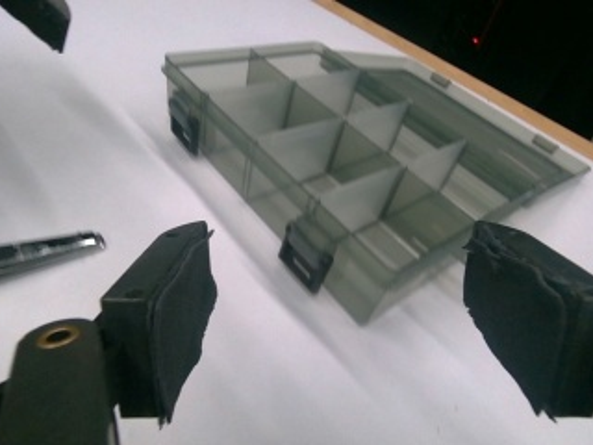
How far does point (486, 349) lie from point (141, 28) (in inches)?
14.74

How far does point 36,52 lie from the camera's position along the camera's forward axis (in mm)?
299

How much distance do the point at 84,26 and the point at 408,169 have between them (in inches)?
12.11

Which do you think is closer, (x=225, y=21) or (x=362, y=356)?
(x=362, y=356)

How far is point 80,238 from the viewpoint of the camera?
0.185 meters

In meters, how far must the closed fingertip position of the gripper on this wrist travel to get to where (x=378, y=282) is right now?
0.056

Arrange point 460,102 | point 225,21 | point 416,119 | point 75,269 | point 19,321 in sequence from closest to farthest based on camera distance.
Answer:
point 19,321, point 75,269, point 416,119, point 460,102, point 225,21

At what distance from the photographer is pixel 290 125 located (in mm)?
275

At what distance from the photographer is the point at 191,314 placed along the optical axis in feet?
0.271

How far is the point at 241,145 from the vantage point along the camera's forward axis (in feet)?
0.671

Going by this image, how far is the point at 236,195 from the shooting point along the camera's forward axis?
23.1cm

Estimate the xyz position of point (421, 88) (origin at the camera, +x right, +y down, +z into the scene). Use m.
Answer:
(0.121, -0.130, 0.386)

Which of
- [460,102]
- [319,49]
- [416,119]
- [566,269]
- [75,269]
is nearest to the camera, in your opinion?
[566,269]

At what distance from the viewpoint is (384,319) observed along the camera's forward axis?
190 millimetres

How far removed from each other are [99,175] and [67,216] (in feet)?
0.109

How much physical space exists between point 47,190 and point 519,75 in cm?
178.3

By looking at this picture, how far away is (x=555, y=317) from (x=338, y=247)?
0.107 m

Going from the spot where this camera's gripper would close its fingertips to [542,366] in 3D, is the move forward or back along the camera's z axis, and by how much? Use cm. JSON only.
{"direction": "back", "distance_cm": 4.2}

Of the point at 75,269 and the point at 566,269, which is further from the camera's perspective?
the point at 75,269

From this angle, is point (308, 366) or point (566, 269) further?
point (308, 366)

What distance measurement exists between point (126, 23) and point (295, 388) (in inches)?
14.13

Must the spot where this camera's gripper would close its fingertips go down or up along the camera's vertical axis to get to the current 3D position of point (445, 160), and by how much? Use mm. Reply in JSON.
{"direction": "up", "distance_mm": 44}

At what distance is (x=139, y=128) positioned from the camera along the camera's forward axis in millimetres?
259

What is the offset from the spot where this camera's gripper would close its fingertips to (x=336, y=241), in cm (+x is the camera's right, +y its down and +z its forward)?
(0.6, 0.2, 5.7)

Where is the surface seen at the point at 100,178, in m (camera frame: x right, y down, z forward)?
(-0.106, -0.024, 0.220)

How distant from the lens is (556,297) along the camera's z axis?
2.61 inches

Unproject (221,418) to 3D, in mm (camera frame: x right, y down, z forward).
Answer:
(-27, 71, 146)
